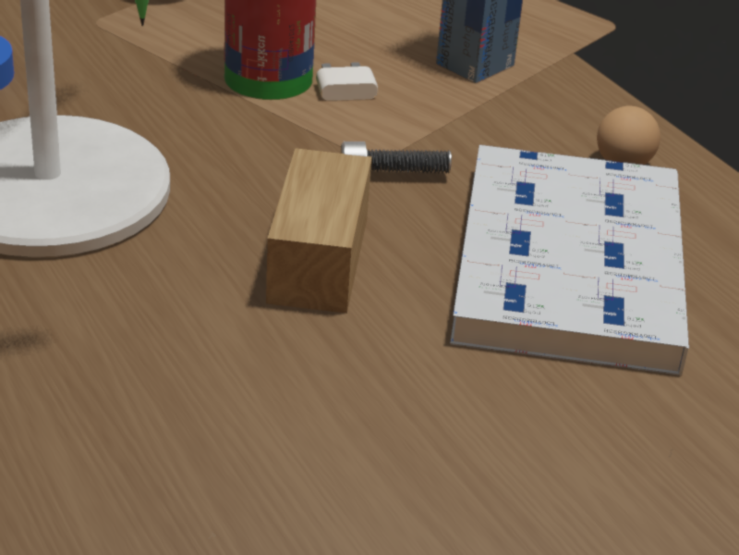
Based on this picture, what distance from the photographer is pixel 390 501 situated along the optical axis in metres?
0.730

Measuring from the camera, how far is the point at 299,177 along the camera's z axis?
884mm

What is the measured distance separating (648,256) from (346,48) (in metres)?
0.347

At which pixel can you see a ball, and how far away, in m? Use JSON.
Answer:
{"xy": [628, 136], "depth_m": 0.978}

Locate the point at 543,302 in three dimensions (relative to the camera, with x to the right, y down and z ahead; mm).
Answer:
(100, 15, 839)

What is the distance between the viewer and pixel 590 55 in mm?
2590

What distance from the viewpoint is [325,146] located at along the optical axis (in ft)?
3.302

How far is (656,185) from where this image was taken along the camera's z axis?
95.2cm

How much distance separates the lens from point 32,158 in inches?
37.16

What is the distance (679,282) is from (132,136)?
1.216 ft

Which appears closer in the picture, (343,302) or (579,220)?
(343,302)

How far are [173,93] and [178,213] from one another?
0.156 m

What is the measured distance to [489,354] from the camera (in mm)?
831

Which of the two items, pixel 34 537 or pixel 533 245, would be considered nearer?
pixel 34 537

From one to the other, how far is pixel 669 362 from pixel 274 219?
0.239 meters

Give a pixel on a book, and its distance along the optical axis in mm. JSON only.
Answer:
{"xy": [574, 262], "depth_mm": 874}

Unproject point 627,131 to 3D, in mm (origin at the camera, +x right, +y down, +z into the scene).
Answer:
(172, -97, 978)

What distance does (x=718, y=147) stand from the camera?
2351 millimetres

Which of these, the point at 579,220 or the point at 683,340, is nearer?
the point at 683,340
